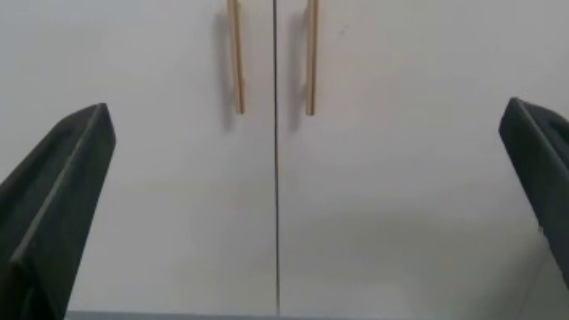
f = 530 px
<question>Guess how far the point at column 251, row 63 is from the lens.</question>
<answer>The depth is 54.5 cm.</answer>
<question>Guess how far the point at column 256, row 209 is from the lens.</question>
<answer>The depth is 69.6 cm.</answer>
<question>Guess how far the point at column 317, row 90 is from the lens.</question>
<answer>The depth is 56.8 cm.</answer>
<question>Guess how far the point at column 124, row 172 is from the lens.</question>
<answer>The depth is 65.1 cm.</answer>
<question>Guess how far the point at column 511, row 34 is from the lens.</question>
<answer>The depth is 51.8 cm.</answer>
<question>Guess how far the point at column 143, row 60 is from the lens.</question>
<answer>The depth is 54.2 cm.</answer>
